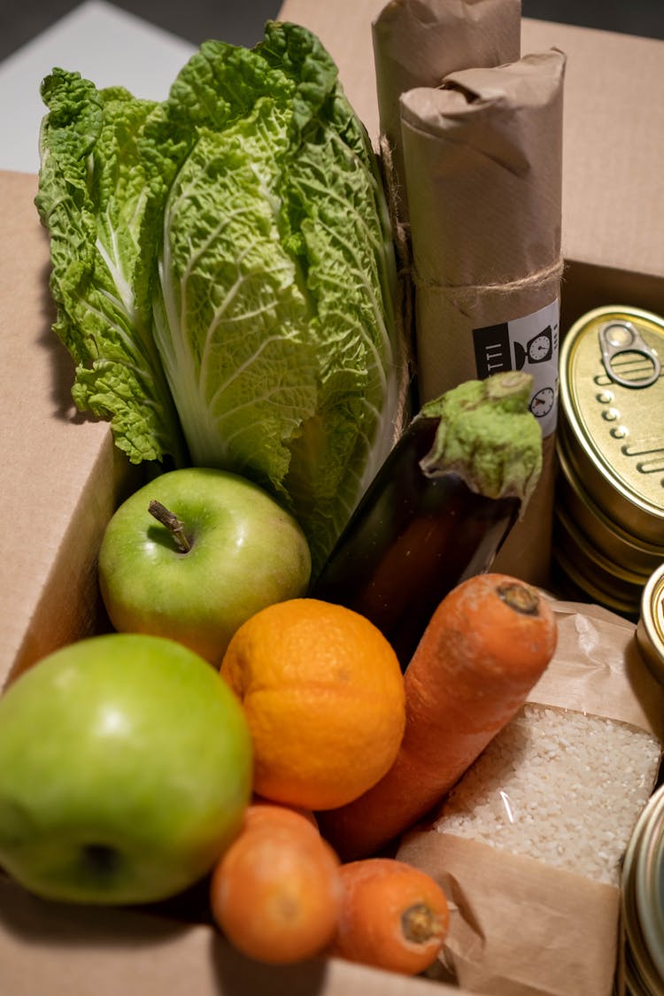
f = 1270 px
How far does the napa cabbage located at (231, 273) sit from the eggplant located at (437, 507)? -> 11.6 centimeters
Width of the orange located at (317, 700) please. -> 7.3 centimeters
Ignore everything else; how wide is the green apple located at (200, 559)? -> 8.0 centimeters
